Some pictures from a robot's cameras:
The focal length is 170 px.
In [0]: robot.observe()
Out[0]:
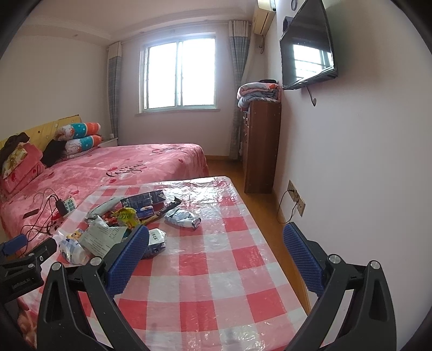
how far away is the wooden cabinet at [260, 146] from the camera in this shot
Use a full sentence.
From the viewpoint of this photo, the wooden cabinet at [260, 146] is 157.1 centimeters away.

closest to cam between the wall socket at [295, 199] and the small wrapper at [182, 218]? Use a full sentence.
Checking the wall socket at [295, 199] against the small wrapper at [182, 218], the one with less depth is the small wrapper.

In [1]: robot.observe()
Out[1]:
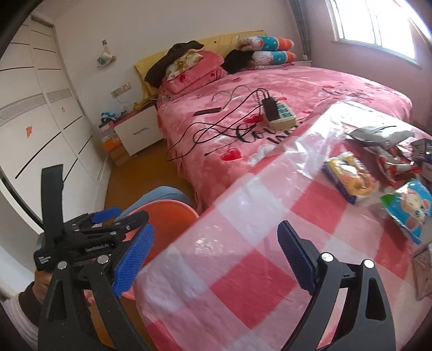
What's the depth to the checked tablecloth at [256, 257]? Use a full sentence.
From the lens, the checked tablecloth at [256, 257] is about 13.6 centimeters away.

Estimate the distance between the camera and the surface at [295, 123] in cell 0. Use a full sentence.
The estimated depth of the surface at [295, 123] in cell 0 from the camera is 105.2 centimeters.

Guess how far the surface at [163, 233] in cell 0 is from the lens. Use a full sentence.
The surface at [163, 233] in cell 0 sits 34.8 centimeters from the camera.

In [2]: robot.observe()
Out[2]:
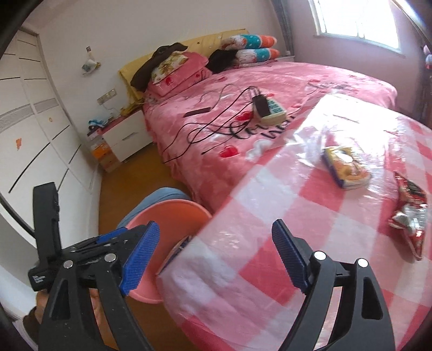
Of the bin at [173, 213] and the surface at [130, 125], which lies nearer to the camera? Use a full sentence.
Between the bin at [173, 213] and the surface at [130, 125], the one that comes first in depth is the bin at [173, 213].

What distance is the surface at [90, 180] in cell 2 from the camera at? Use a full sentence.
The surface at [90, 180] in cell 2 appears at a camera distance of 134.5 centimeters.

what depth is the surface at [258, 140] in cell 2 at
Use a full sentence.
The camera is separated from the surface at [258, 140] in cell 2 by 44.7 centimeters.

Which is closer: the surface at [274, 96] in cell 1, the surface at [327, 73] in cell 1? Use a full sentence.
Between the surface at [274, 96] in cell 1 and the surface at [327, 73] in cell 1, the one more in the foreground is the surface at [274, 96] in cell 1.

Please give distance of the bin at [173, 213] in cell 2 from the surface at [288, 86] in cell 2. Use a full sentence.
distance from the bin at [173, 213] in cell 2 to the surface at [288, 86] in cell 2 is roughly 86.2 centimeters

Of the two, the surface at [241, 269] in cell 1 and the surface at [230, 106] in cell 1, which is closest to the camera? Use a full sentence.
Depth-wise, of the surface at [241, 269] in cell 1 and the surface at [230, 106] in cell 1, the nearer is the surface at [241, 269] in cell 1.

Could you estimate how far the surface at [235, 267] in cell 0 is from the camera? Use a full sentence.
From the lens, the surface at [235, 267] in cell 0 is about 28.6 centimeters away.

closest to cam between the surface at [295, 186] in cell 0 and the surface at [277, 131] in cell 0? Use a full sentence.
Of the surface at [295, 186] in cell 0 and the surface at [277, 131] in cell 0, the shallower in depth is the surface at [295, 186] in cell 0.

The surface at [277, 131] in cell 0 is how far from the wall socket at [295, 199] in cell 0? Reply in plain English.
Straight-line distance, the wall socket at [295, 199] in cell 0 to the surface at [277, 131] in cell 0: 76.3 centimeters.

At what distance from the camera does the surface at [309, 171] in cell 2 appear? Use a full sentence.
The range from the camera to the surface at [309, 171] in cell 2 is 20.1 centimeters.

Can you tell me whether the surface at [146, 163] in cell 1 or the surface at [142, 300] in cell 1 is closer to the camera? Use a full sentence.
Between the surface at [146, 163] in cell 1 and the surface at [142, 300] in cell 1, the one more in the foreground is the surface at [142, 300] in cell 1.

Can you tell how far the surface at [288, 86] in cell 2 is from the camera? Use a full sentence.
The surface at [288, 86] in cell 2 lies at roughly 75.6 centimeters from the camera.

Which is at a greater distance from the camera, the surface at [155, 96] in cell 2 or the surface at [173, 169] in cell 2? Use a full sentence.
Between the surface at [155, 96] in cell 2 and the surface at [173, 169] in cell 2, the greater distance from the camera belongs to the surface at [155, 96] in cell 2.

